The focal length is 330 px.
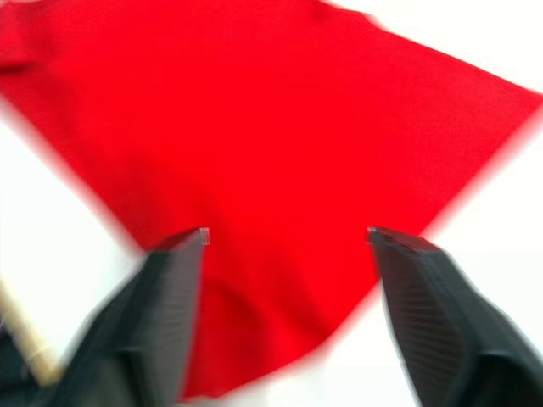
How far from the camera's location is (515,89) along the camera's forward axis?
0.228 m

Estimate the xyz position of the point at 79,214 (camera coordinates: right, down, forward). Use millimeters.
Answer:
(-117, 8, 200)

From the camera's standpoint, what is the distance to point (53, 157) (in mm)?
226

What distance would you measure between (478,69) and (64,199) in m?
0.301

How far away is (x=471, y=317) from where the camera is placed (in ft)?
0.198

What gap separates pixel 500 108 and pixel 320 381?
20.8 cm

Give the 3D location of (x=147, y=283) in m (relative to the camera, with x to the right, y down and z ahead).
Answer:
(-0.026, 0.017, 0.068)

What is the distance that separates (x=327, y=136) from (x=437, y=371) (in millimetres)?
172

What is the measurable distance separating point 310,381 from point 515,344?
0.309 ft

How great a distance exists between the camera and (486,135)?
0.210 metres

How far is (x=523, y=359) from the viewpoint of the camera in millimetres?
57

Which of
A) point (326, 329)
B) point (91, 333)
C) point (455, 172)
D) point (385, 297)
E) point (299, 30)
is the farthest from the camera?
point (299, 30)

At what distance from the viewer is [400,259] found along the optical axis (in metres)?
0.080

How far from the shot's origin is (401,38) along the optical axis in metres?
0.270

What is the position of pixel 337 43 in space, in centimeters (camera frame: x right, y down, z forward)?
(5.3, -12.8, 26.9)

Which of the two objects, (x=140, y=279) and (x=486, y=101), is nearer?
(x=140, y=279)

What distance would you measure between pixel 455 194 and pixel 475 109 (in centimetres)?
7.3

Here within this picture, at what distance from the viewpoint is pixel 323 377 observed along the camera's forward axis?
0.440ft

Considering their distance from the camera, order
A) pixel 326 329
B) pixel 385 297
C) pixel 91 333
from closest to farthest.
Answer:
pixel 91 333, pixel 385 297, pixel 326 329

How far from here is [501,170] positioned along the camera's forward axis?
19.6 centimetres

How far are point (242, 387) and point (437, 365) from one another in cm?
9.5

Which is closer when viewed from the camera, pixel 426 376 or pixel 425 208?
pixel 426 376

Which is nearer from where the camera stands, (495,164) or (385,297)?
(385,297)
